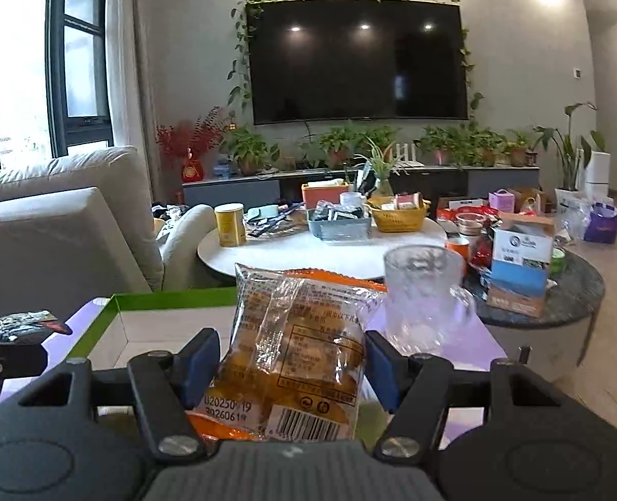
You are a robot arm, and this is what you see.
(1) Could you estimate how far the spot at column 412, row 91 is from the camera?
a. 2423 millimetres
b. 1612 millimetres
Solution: a
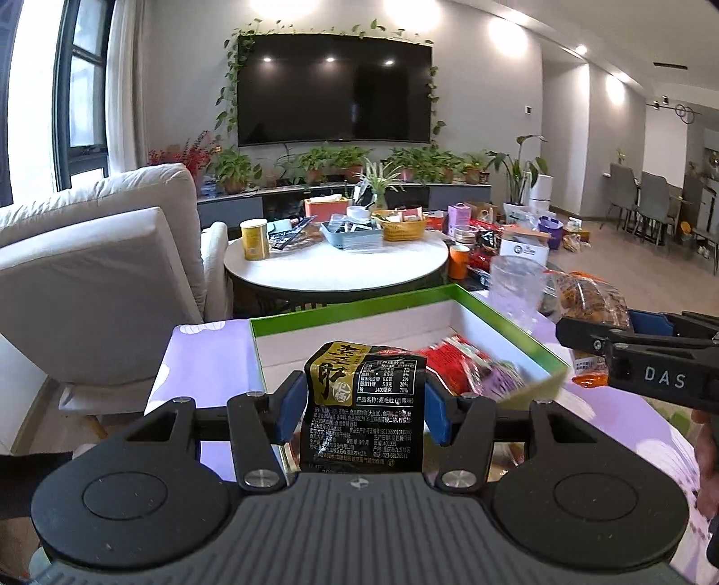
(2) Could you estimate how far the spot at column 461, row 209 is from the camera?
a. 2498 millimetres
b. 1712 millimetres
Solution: a
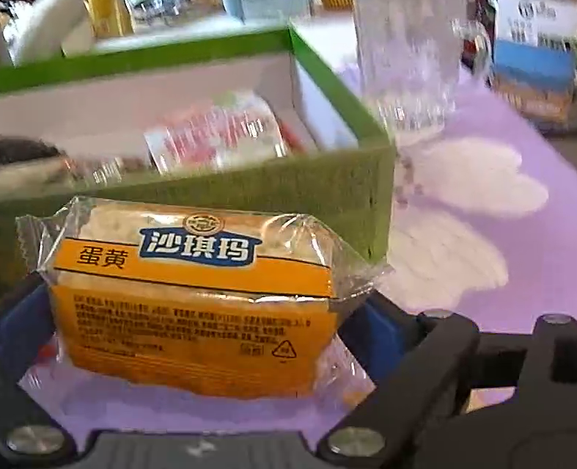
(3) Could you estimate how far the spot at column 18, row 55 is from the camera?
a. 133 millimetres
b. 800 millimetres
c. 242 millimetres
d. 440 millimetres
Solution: b
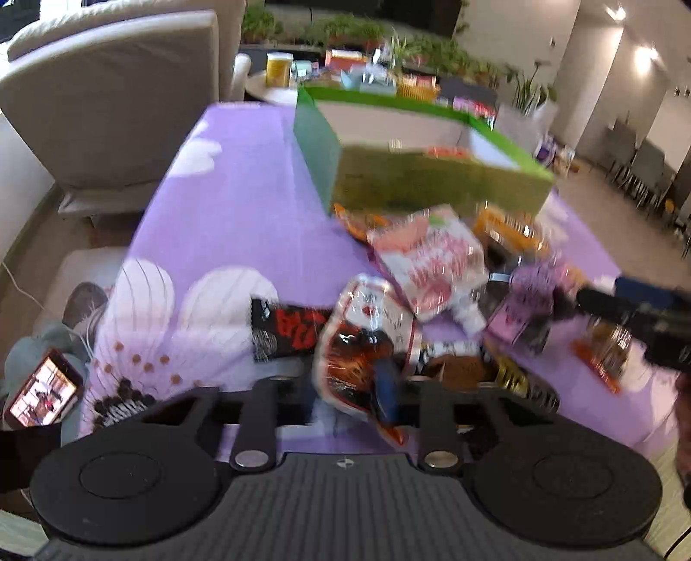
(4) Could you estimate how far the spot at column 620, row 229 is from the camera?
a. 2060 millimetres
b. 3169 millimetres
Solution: a
